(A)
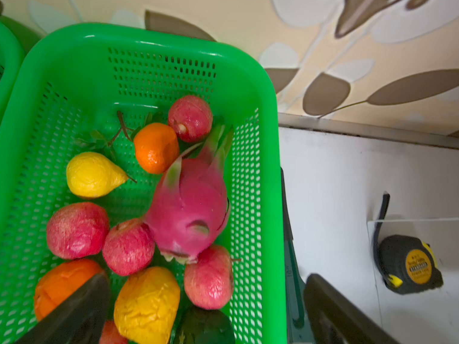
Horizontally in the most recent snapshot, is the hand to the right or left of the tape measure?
left
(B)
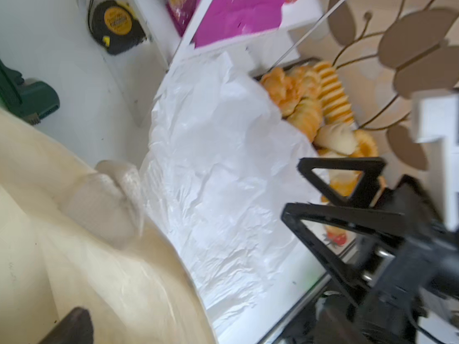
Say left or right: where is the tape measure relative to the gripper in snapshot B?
left
